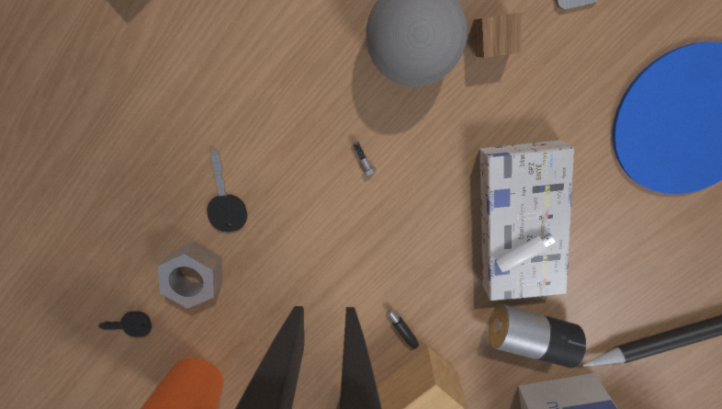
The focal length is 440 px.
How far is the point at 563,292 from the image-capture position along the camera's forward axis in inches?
12.22

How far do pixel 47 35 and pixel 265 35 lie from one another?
0.137 m

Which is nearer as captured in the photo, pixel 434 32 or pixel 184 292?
pixel 434 32

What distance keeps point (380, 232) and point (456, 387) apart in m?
0.136

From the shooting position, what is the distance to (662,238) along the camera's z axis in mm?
320

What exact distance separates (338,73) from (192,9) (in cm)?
9.7

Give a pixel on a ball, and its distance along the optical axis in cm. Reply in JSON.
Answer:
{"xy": [416, 32], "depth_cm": 22.0}

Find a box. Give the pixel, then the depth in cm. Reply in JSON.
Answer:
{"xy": [524, 214], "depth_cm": 29.0}

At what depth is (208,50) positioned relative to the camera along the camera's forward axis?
10.98 inches

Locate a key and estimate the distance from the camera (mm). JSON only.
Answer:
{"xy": [225, 203], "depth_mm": 312}

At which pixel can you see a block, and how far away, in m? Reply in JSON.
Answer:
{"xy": [498, 35], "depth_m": 0.252}

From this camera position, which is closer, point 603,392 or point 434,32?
point 434,32

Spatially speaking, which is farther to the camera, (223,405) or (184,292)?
(223,405)

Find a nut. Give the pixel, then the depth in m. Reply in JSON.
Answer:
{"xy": [183, 285], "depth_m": 0.329}

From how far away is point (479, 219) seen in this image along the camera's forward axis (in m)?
0.317

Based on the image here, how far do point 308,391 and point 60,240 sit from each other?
0.226 m

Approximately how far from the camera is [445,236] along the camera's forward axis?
12.67 inches

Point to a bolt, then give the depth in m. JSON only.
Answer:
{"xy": [364, 160], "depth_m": 0.296}

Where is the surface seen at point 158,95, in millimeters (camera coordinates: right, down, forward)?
(-133, -72, 289)

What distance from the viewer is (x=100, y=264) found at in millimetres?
334

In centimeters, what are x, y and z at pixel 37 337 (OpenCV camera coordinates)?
(-26.1, 10.7, 35.9)

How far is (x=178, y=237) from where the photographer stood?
32.5 cm

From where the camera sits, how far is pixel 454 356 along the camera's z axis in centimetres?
35.9
